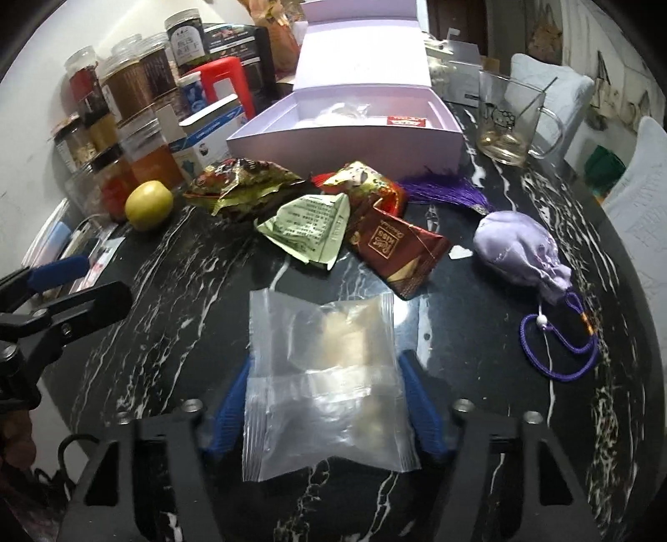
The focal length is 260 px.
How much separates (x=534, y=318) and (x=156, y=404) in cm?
24.4

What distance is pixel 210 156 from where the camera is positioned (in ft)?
0.844

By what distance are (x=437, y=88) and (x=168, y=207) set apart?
49.2 centimetres

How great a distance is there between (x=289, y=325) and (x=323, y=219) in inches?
3.08

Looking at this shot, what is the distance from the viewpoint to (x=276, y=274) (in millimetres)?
172

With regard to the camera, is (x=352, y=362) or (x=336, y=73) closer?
(x=352, y=362)

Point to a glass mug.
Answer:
(510, 121)

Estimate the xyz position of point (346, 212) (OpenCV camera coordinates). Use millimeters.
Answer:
(12, -50, 171)

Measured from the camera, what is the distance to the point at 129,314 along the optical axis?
170 mm

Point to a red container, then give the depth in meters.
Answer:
(222, 85), 0.255 meters

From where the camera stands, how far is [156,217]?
0.725 ft

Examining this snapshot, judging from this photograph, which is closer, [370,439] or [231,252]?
[370,439]

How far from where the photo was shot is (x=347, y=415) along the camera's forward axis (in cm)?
9.8

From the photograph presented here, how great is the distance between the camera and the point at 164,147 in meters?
0.227

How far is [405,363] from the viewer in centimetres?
10.0

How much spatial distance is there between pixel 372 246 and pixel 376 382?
88 millimetres

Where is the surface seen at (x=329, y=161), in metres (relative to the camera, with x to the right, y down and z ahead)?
(0.001, -0.112, 0.215)

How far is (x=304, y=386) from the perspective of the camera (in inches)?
4.12

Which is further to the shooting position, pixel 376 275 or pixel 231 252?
pixel 231 252
